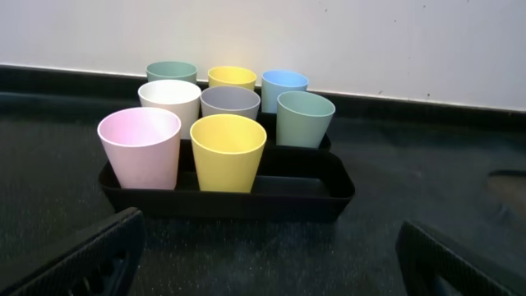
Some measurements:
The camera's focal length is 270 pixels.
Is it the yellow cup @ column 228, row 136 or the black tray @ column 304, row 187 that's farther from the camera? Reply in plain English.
Farther: the black tray
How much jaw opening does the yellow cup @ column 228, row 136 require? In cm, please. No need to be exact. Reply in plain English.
Around 6 cm across.
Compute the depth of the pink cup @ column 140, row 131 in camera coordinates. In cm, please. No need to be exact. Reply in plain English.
It's roughly 28 cm from the lens.
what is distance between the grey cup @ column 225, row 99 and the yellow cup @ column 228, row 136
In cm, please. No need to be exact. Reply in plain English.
Best guess: 9 cm.
